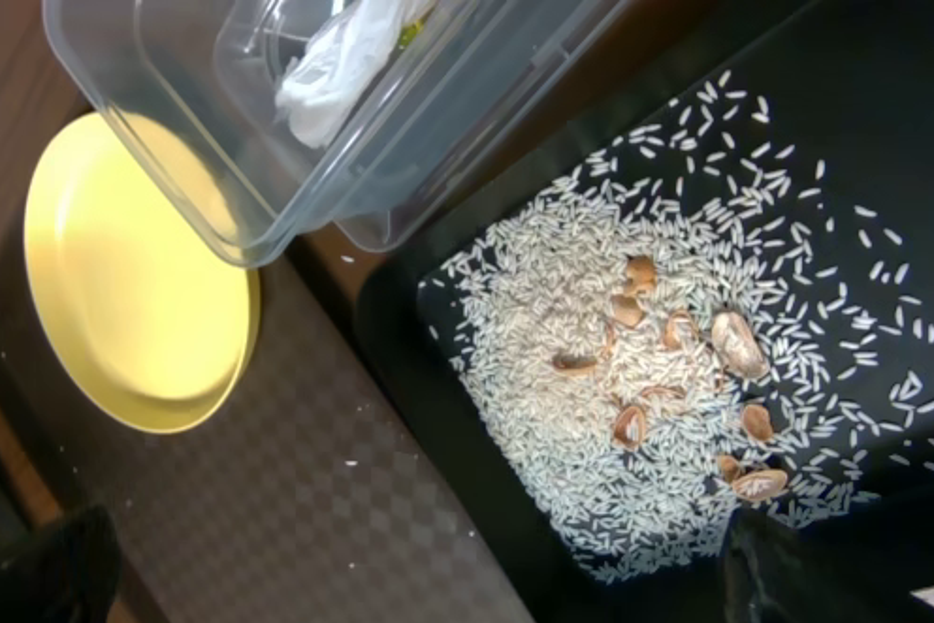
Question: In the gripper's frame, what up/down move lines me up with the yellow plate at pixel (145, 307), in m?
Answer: down 0.068

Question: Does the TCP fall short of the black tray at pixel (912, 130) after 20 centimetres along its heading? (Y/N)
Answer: N

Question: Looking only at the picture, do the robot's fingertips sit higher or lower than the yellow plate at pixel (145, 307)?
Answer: lower

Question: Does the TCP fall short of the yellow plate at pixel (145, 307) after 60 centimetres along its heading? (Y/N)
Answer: N

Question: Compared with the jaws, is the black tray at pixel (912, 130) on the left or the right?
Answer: right

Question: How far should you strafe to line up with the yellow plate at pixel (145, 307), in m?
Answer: left 0.164

